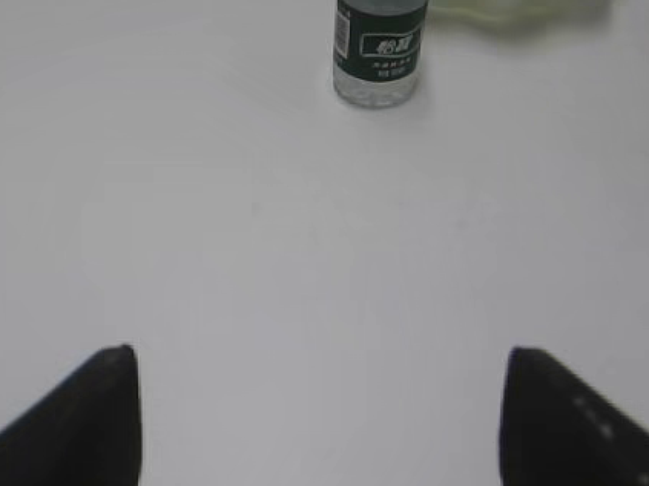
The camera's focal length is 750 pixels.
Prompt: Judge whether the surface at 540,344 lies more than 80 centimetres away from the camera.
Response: No

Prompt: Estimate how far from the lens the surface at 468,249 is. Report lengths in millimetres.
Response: 438 millimetres from the camera.

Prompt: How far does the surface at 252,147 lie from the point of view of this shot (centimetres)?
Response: It's about 48.5 centimetres away.

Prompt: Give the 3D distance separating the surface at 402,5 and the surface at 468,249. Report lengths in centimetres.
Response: I get 15.2 centimetres.

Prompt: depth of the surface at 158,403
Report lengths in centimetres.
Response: 37.3 centimetres.

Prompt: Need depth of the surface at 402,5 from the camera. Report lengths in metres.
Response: That's 0.451 metres.

